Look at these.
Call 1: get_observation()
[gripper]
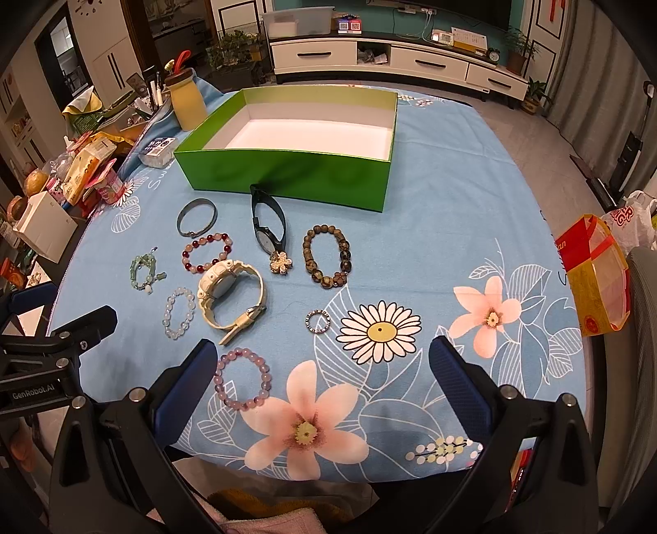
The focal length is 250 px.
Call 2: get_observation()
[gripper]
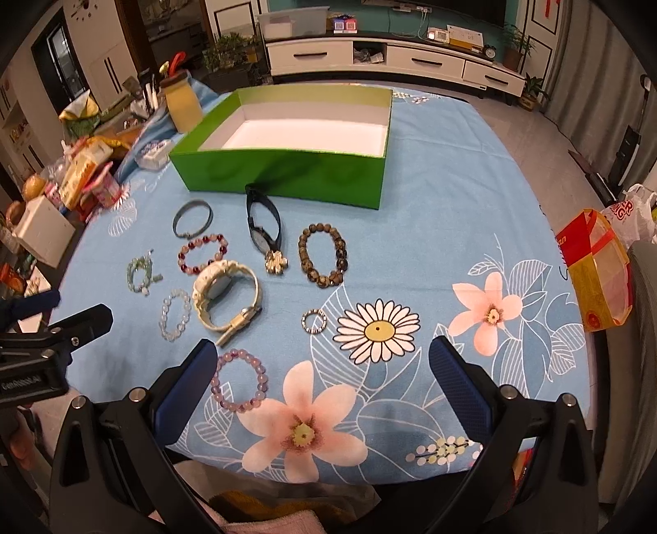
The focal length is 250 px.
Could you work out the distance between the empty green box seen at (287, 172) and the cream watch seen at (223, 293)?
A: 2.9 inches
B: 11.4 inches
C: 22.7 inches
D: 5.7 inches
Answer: D: 5.7 inches
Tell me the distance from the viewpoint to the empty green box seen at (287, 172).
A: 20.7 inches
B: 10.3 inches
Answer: B: 10.3 inches
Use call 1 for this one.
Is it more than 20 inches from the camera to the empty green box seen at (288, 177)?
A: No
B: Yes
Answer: A: No
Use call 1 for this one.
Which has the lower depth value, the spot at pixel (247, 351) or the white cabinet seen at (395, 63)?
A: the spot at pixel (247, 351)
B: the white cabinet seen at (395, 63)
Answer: A: the spot at pixel (247, 351)
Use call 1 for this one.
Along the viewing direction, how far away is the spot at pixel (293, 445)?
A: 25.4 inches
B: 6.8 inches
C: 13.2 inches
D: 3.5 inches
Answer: B: 6.8 inches
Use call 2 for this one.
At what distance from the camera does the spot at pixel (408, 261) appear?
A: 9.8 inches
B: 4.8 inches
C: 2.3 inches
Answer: A: 9.8 inches
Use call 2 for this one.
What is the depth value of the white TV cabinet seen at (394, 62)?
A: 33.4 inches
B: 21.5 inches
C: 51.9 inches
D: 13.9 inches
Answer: C: 51.9 inches
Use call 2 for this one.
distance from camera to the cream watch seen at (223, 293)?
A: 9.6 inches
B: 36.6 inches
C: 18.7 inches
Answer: A: 9.6 inches
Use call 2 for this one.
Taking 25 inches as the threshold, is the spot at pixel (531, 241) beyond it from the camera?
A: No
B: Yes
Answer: A: No
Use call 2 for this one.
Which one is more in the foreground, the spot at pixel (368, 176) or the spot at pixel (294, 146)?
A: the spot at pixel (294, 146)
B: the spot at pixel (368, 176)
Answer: B: the spot at pixel (368, 176)
